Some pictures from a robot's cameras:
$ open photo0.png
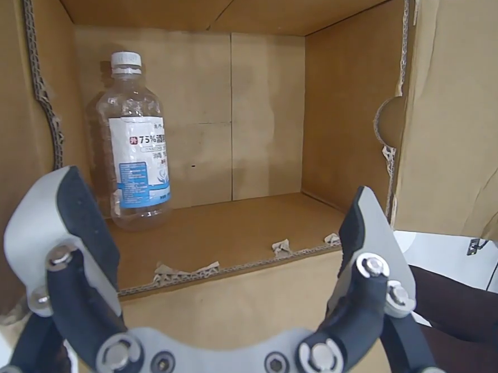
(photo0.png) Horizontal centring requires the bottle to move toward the right.
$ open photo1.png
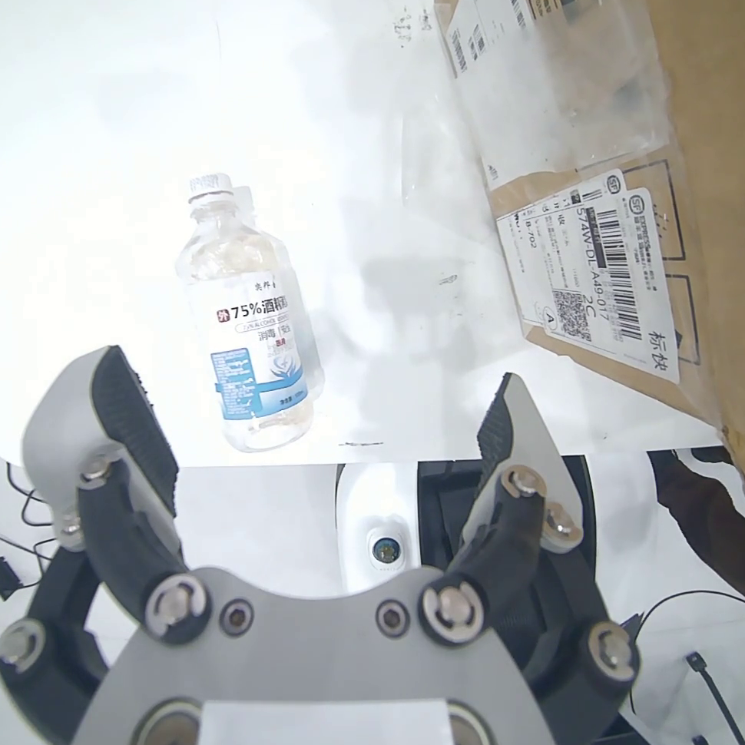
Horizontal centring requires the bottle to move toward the right.
